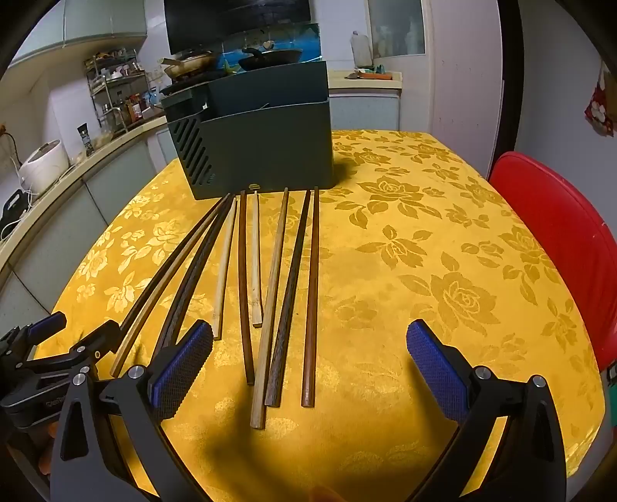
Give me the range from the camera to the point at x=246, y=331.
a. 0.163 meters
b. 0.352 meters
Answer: a
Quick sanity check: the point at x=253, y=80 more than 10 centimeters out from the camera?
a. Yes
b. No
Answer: a
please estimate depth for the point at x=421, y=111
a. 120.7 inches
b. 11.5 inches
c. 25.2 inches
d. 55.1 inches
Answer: c
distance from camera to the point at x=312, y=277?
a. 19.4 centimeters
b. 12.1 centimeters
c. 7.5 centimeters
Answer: a
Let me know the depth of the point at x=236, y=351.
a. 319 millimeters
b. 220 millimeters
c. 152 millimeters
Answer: c
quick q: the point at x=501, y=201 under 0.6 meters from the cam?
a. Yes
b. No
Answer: a
